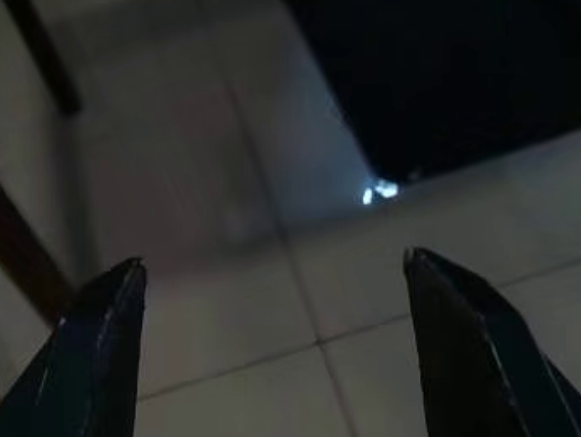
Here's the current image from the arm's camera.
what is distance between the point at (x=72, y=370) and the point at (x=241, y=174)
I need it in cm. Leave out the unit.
99.2

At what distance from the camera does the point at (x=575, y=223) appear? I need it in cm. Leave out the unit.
91.3

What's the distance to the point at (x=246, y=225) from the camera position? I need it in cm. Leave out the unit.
100.1

